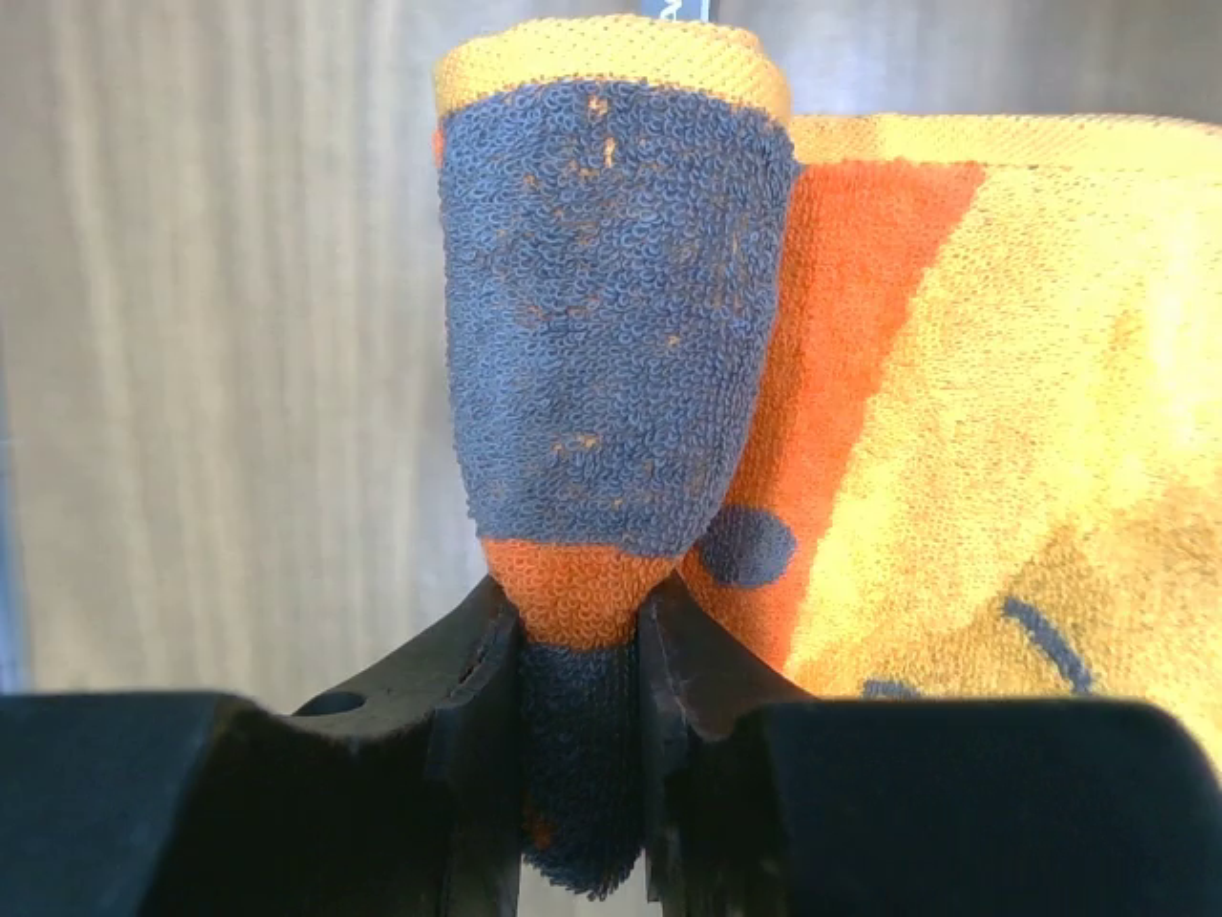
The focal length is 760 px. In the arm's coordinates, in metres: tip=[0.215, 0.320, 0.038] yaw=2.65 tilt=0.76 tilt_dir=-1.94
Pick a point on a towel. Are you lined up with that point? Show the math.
Towel: at (875, 373)
Spot straight below the gripper: (588, 561)
Gap right in the image ~ 0.054 m
Gap up in the image ~ 0.036 m
Image right, in the arm's axes = (cos(yaw), sin(yaw)) = (cos(2.65), sin(2.65)) = (-0.882, 0.472)
Image up, in the arm's axes = (-sin(yaw), cos(yaw)) = (-0.472, -0.882)
Move = gap right * image right + gap up * image up = 0.054 * (-0.882, 0.472) + 0.036 * (-0.472, -0.882) = (-0.065, -0.006) m
New position = tip + move = (0.215, 0.320) + (-0.065, -0.006) = (0.150, 0.314) m
Length of the move = sqrt((-0.065)**2 + (-0.006)**2) = 0.065 m
Lined up (within 0.02 m)? 0.065 >= 0.02, so no
